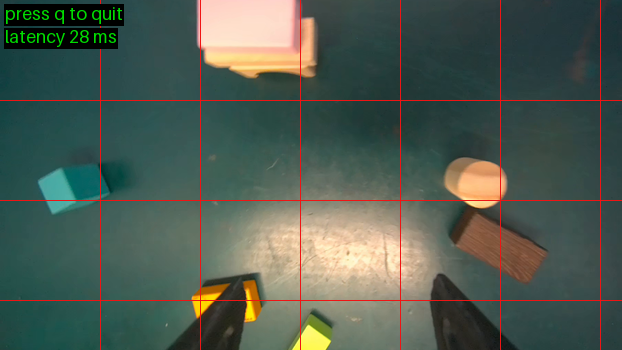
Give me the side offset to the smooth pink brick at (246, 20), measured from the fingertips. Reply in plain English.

I'd say 5.1 centimeters left.

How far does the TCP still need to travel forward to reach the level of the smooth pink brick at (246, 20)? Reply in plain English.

10.4 centimeters or so.

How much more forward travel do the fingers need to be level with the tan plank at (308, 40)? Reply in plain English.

10.6 centimeters in the pointing direction.

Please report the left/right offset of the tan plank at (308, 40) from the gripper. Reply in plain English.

Close to 1.3 centimeters left.

